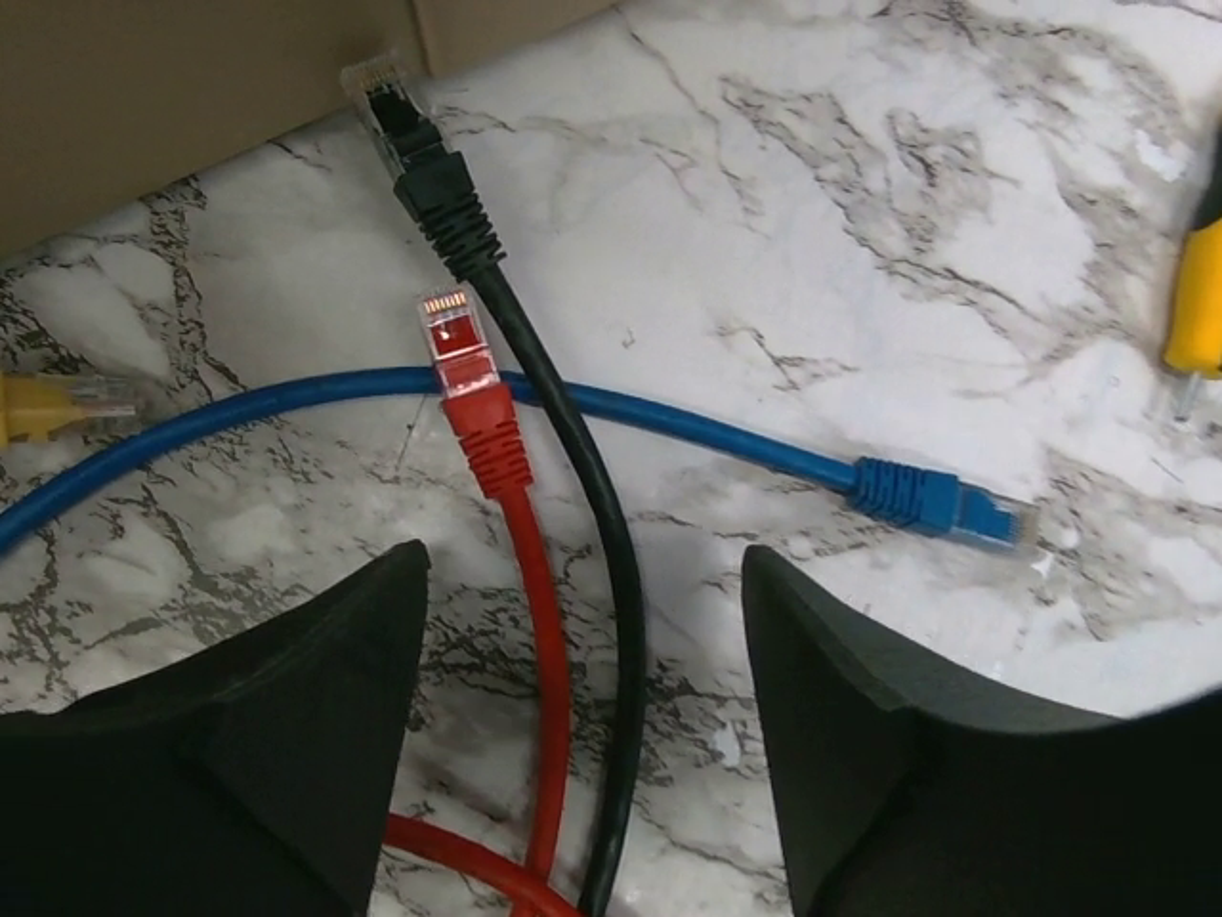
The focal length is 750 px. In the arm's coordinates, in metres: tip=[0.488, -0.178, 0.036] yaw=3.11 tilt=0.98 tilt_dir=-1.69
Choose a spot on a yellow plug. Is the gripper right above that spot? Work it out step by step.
Yellow plug: pixel (41, 405)
Where the gripper would land: (577, 560)
Error right in the image ≈ -0.102 m
Error up in the image ≈ 0.029 m
Image right, in the arm's axes = (cos(yaw), sin(yaw)) = (cos(3.11), sin(3.11)) = (-1.000, 0.032)
Image up, in the arm's axes = (-sin(yaw), cos(yaw)) = (-0.032, -1.000)
Move = error right · image right + error up · image up = -0.102 · (-1.000, 0.032) + 0.029 · (-0.032, -1.000) = (0.101, -0.032) m
Goal = tip + move = (0.488, -0.178) + (0.101, -0.032) = (0.589, -0.210) m
Length of the move = √(0.101² + (-0.032)²) = 0.106 m
Lined up (within 0.02 m)? 0.106 ≥ 0.02, so no
